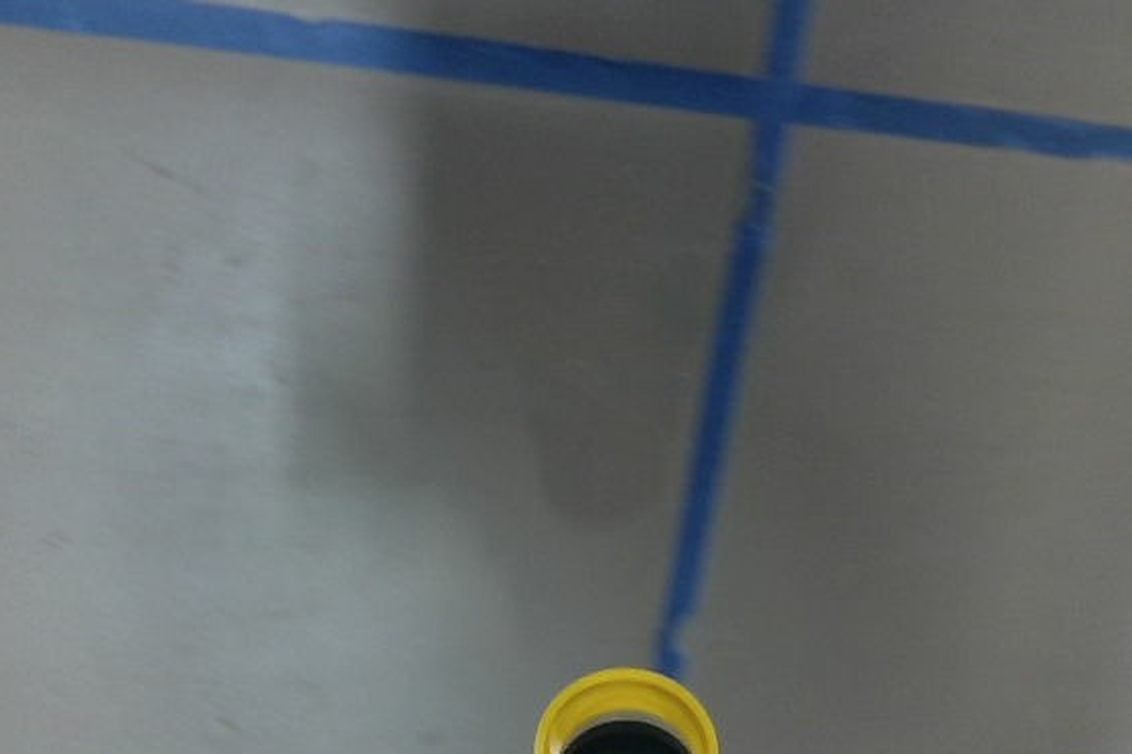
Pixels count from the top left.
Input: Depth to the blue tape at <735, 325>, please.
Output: 257 mm
